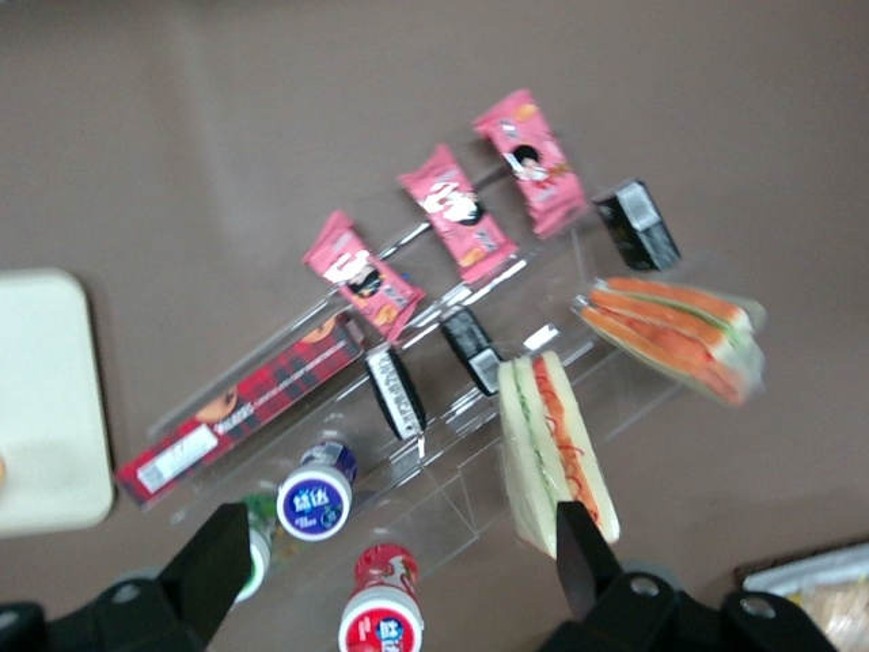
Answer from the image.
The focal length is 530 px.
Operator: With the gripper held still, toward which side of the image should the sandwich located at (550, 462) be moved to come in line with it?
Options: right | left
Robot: left
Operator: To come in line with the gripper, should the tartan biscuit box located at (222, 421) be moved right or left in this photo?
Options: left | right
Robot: right
